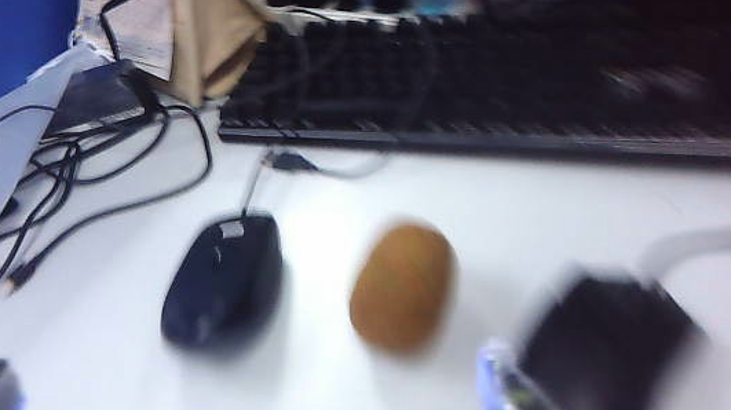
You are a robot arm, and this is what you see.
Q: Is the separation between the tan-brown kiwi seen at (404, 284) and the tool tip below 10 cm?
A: no
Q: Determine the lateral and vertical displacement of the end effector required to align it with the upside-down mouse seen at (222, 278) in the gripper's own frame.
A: left 4.3 cm; down 17.7 cm
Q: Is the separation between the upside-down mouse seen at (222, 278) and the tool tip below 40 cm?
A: yes
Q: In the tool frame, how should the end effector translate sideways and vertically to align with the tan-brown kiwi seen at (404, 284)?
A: right 5.3 cm; down 14.7 cm
